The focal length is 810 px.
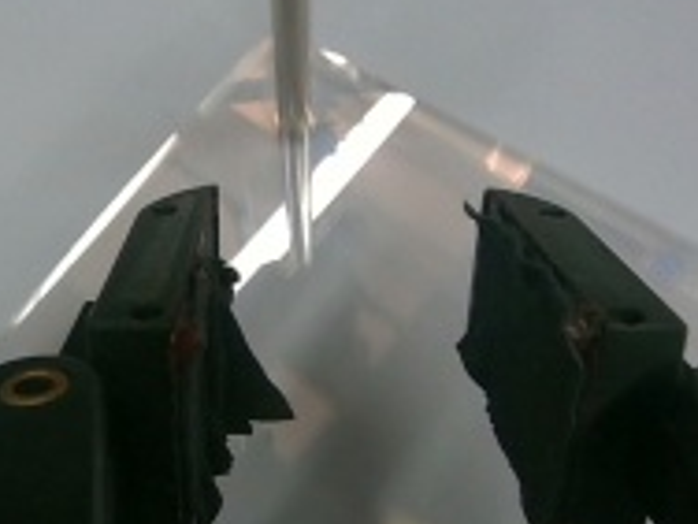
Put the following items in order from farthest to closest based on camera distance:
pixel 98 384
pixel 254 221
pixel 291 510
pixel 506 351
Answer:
pixel 254 221 → pixel 291 510 → pixel 506 351 → pixel 98 384

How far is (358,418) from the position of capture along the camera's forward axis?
0.424ft

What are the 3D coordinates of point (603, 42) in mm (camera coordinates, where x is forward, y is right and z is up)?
(164, 50, 44)

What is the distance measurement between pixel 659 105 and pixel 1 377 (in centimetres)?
13.1

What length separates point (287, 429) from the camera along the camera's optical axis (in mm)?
128

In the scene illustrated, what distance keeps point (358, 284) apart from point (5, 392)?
0.078m

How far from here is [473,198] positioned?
0.147 metres

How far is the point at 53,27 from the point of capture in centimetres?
16.2

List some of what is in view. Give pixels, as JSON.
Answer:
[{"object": "upright metal pin", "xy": [287, 9]}]

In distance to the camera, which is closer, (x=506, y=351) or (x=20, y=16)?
(x=506, y=351)

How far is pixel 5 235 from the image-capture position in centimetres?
14.1

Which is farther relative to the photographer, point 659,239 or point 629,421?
point 659,239

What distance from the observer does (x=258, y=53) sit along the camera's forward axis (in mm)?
160

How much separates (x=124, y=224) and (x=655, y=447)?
97mm

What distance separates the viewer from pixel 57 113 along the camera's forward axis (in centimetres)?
15.3

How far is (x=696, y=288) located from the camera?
0.141 meters

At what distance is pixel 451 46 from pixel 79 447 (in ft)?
0.402

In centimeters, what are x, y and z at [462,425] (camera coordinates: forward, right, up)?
(12.9, 1.7, -2.5)
